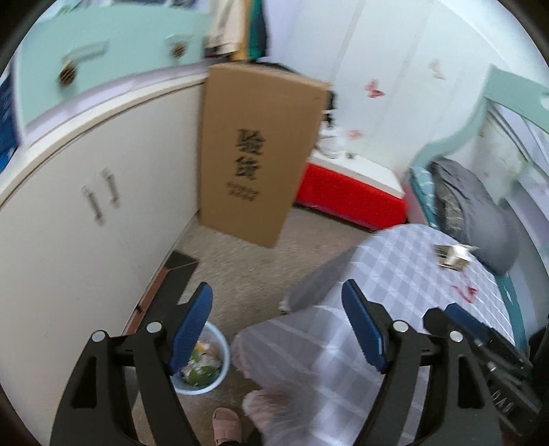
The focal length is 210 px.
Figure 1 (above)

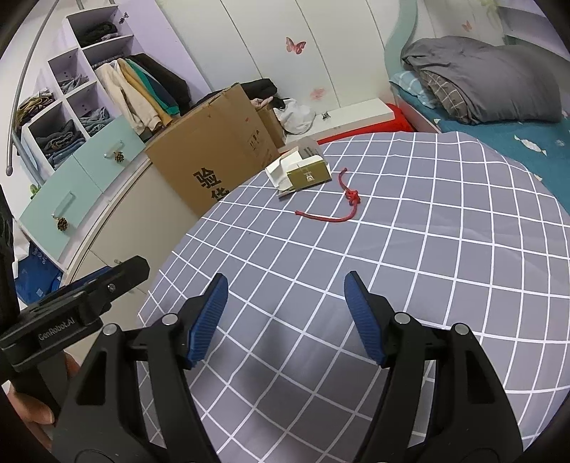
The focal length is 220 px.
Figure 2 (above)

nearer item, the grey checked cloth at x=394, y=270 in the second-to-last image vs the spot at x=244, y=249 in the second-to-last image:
grey checked cloth at x=394, y=270 in the second-to-last image
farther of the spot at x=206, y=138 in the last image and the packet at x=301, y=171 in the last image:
spot at x=206, y=138 in the last image
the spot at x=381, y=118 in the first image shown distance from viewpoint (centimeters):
113.7
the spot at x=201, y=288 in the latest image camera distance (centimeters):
23.8
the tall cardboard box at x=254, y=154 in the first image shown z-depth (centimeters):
77.5
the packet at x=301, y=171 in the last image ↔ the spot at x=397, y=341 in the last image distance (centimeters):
22.5
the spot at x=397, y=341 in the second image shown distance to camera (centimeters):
6.3
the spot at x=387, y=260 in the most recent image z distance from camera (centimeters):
16.7
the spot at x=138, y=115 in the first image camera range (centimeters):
40.6
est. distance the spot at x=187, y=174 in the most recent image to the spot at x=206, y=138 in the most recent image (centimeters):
22.1
